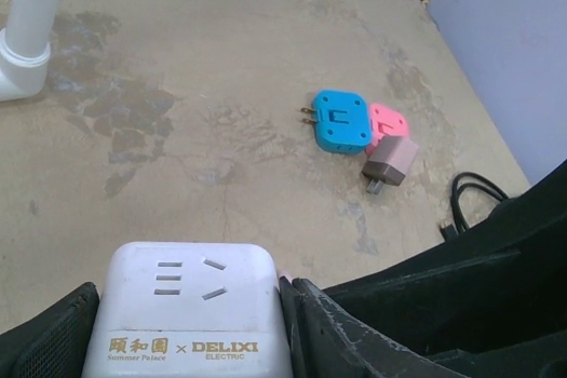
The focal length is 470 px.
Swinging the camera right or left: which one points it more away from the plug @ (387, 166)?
left
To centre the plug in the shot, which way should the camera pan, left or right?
right
